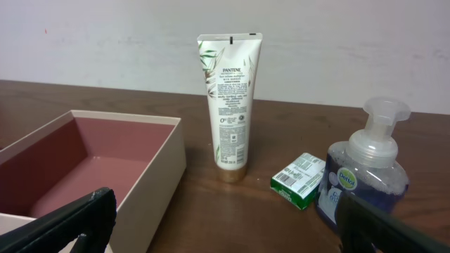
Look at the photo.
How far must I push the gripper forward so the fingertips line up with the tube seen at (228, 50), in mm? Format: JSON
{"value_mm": 208}

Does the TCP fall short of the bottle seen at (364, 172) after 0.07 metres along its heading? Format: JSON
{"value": true}

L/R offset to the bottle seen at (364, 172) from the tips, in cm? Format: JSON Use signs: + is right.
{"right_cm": 13.5}

